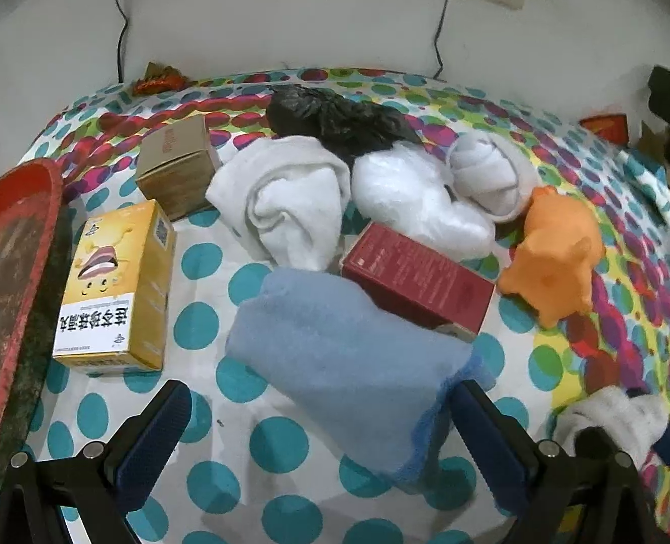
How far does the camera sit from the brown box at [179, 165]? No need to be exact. ~14 centimetres
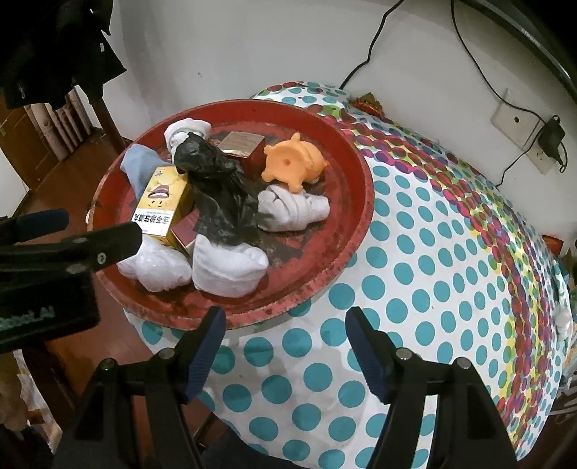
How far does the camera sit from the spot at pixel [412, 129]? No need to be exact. ~34 centimetres
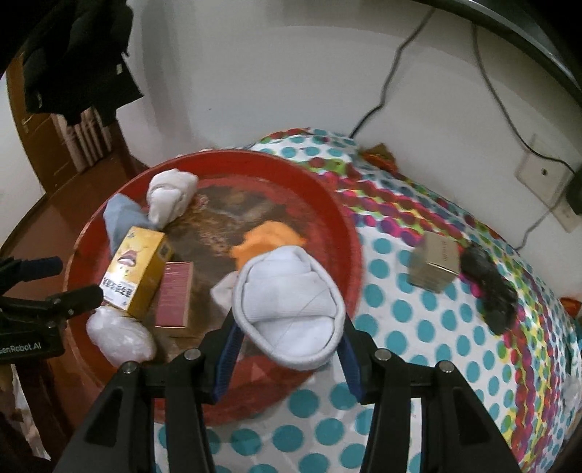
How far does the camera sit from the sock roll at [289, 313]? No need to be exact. ~9 centimetres
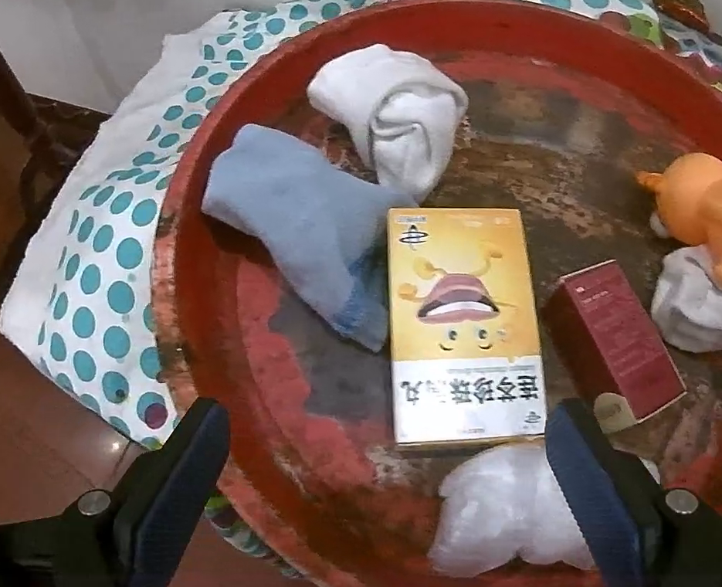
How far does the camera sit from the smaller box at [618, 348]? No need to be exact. ~16 centimetres
